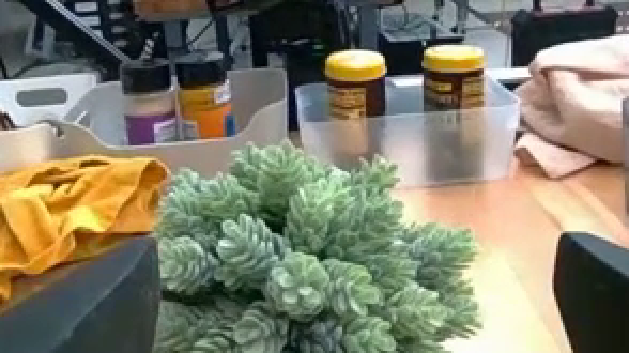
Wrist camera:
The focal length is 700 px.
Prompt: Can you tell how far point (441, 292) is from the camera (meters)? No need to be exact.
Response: Depth: 0.27 meters.

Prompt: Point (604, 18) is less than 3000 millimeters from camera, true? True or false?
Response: false

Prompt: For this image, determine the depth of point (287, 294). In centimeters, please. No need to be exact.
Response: Depth: 23 centimeters.

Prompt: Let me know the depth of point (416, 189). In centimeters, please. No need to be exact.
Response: I'd estimate 59 centimeters.

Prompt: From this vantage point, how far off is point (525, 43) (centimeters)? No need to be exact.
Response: It's roughly 379 centimeters from the lens.

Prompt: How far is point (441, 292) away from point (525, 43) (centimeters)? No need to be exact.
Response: Roughly 376 centimeters in a straight line.

